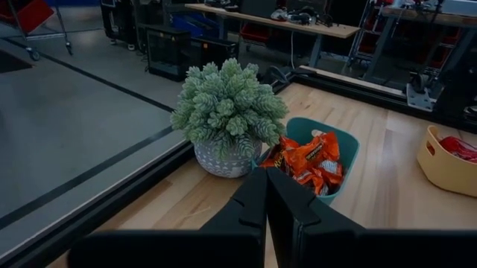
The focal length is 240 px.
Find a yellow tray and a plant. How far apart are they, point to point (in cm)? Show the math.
Yellow tray: at (449, 171), depth ≈ 34.3 cm
Plant: at (229, 112), depth ≈ 26.0 cm
Difference in the image plane ≈ 32.2 cm
Depth difference = 34.3 − 26.0 = 8.3 cm
Distance = √(difference in the image plane² + depth difference²) = √(32.2² + 8.3²) = 33.3 cm
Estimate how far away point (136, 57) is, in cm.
338.3
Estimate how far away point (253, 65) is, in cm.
31.2
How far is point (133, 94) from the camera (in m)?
2.394
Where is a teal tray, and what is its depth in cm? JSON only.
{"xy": [302, 126], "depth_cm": 37.4}
